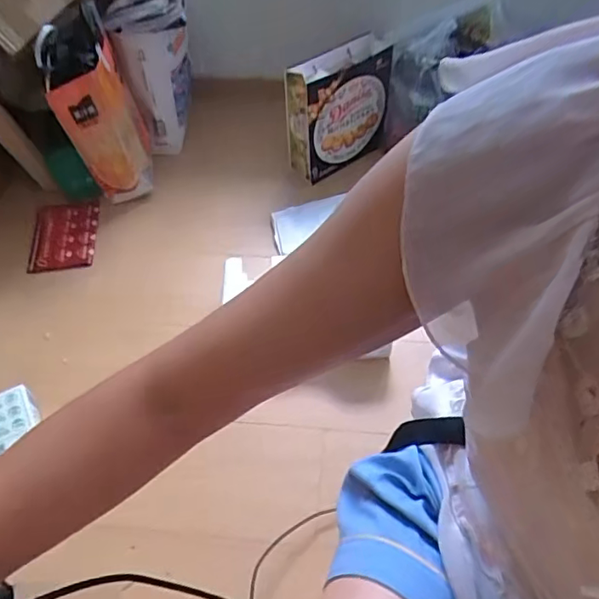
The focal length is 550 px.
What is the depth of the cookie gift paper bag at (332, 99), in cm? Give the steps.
Opposite edges: (371, 34), (312, 183)
Physical size ≈ 37.9 cm
Size in the image = √((371 − 312)² + (183 − 34)²) = 160 px
Depth = focal length × physical size / size in the image = 550 × 37.9 / 160 = 130.3 cm
